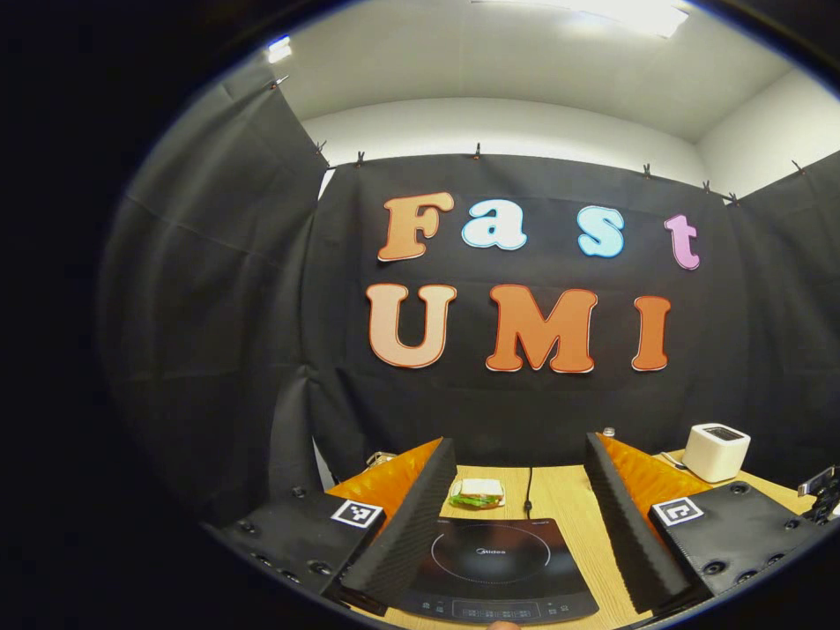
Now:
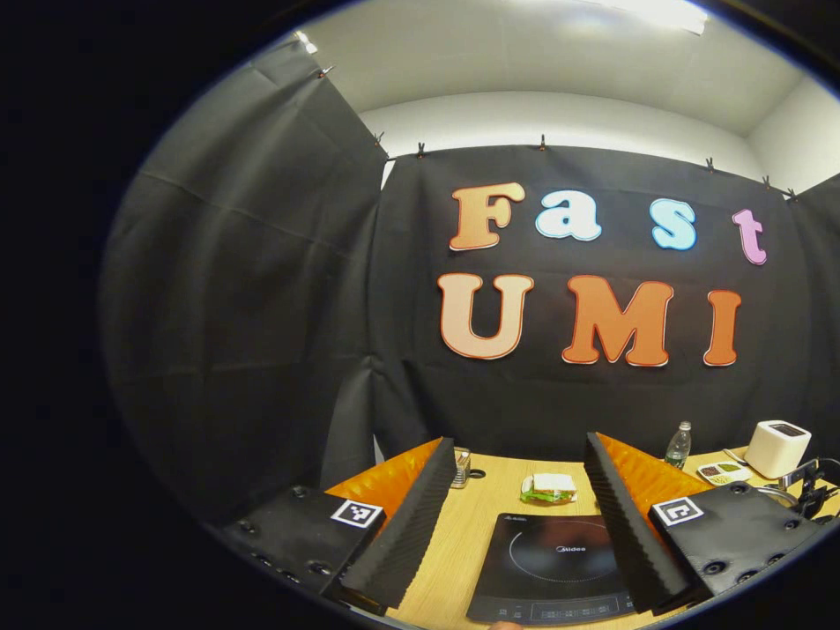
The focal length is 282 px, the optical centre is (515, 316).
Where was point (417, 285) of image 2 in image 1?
[348, 295]
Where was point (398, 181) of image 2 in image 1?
[335, 191]
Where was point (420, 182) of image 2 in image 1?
[356, 192]
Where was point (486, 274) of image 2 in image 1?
[412, 284]
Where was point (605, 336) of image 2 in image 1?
[528, 343]
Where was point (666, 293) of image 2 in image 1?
[590, 301]
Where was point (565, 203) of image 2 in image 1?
[492, 212]
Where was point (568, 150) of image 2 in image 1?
[501, 158]
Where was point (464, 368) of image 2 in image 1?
[392, 377]
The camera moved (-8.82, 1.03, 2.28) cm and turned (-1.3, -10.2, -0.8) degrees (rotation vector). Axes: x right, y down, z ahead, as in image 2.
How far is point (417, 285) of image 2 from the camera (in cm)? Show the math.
Same point in image 1: (348, 295)
Lens distortion: too large to triangulate
Depth ≈ 96.9 cm
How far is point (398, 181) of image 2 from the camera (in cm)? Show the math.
Same point in image 1: (335, 191)
Lens distortion: too large to triangulate
Depth ≈ 96.9 cm
